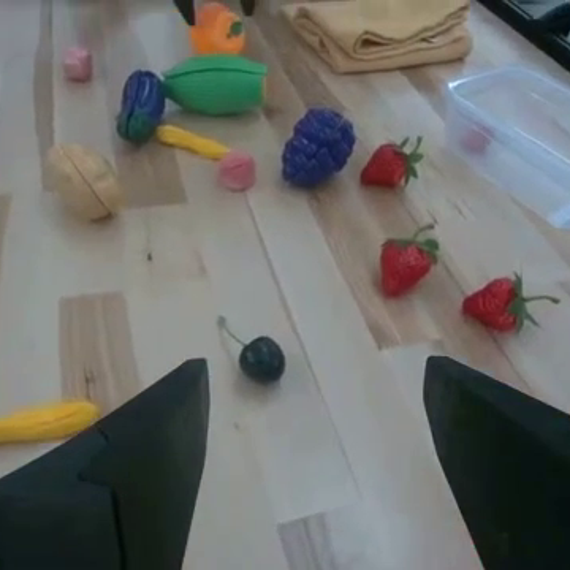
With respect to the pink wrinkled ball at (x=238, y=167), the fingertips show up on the right side of the frame.
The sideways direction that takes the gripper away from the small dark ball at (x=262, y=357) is right.
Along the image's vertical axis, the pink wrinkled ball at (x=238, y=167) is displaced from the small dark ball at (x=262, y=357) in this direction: up.
